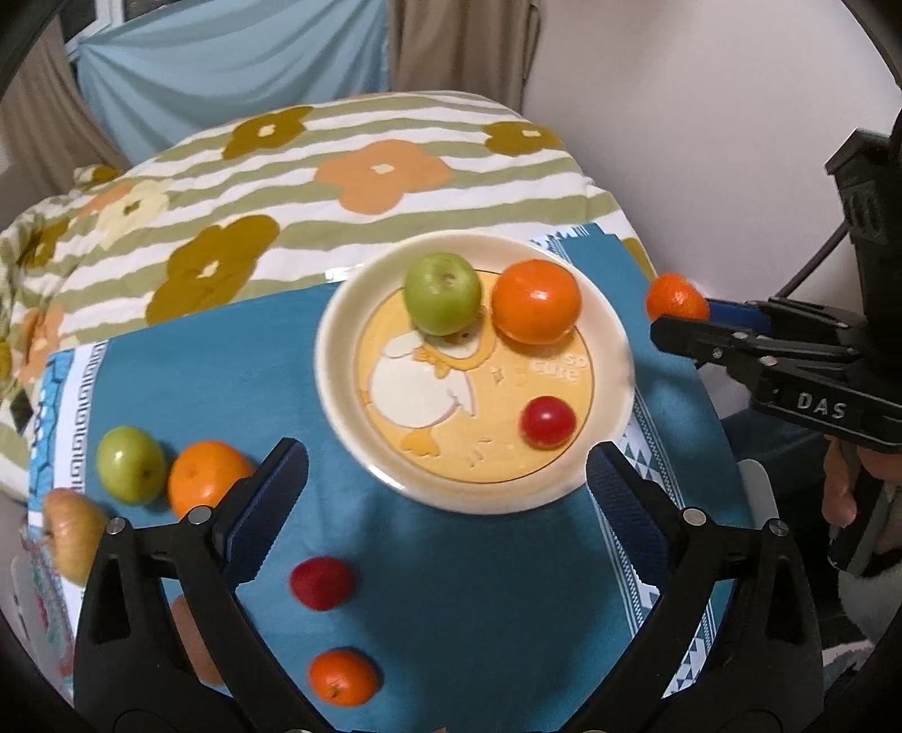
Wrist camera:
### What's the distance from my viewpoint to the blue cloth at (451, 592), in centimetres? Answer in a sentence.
Measured from the camera, the blue cloth at (451, 592) is 15.6 cm away.

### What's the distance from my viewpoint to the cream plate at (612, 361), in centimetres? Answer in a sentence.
Measured from the camera, the cream plate at (612, 361) is 21.4 cm away.

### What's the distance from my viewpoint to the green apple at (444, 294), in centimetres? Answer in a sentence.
Measured from the camera, the green apple at (444, 294) is 20.3 cm away.

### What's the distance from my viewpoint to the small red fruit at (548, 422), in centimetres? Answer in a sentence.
Measured from the camera, the small red fruit at (548, 422) is 18.3 cm away.

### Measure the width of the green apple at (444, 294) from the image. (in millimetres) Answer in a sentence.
The span of the green apple at (444, 294) from edge to edge is 49 mm.

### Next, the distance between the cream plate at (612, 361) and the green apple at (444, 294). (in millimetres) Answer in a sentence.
From the cream plate at (612, 361) to the green apple at (444, 294) it is 120 mm.

